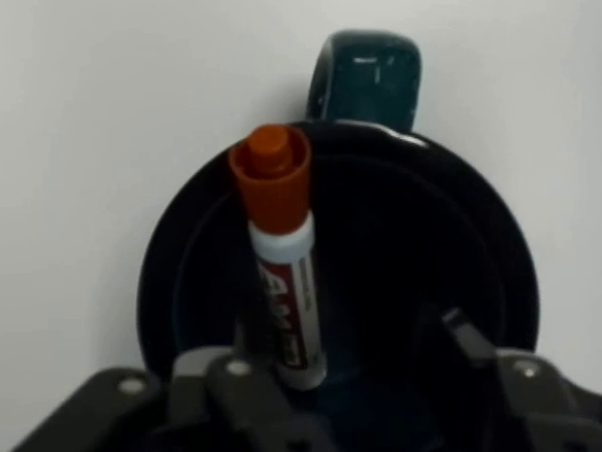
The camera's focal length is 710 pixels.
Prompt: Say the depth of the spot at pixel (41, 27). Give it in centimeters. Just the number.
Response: 26.4

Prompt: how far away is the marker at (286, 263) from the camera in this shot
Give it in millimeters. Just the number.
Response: 183

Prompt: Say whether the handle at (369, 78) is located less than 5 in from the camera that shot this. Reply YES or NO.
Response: NO.

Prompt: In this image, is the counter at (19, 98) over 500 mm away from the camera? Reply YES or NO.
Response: NO.

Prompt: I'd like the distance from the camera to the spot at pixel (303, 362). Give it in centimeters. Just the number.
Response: 22.3

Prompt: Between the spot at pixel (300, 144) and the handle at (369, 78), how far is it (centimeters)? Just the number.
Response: 4.4

